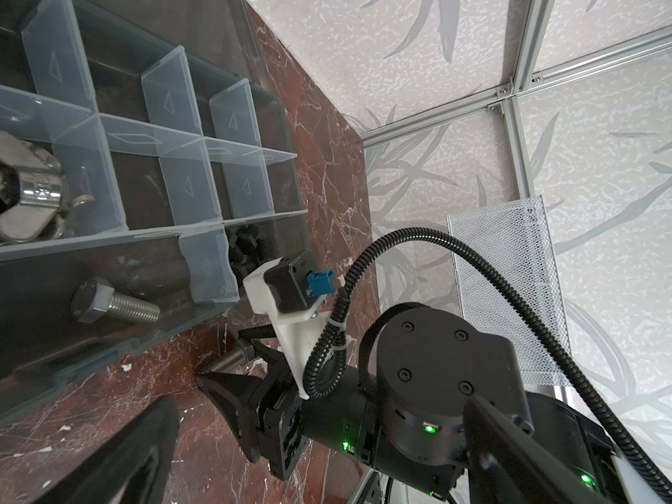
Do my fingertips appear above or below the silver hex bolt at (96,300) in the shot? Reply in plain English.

In the shot, the fingertips are below the silver hex bolt at (96,300).

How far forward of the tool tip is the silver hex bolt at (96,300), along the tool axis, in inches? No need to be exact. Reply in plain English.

Moving straight along its axis, the tool tip reaches the level of the silver hex bolt at (96,300) after 3 inches.

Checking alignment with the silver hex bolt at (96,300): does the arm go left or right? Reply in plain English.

With respect to the fingers, the silver hex bolt at (96,300) is located on the left.

